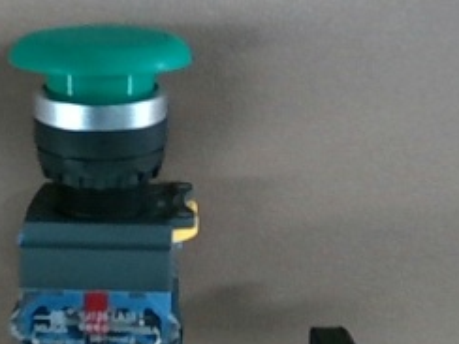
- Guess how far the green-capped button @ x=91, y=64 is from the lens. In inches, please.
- 6.0 inches
